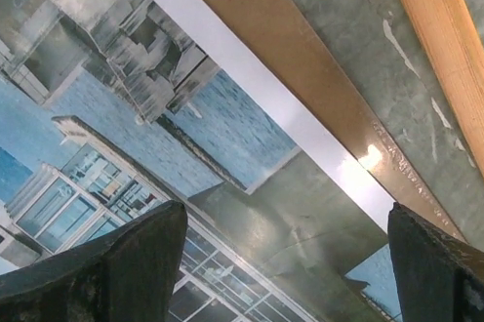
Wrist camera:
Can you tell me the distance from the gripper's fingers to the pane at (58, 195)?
0.113m.
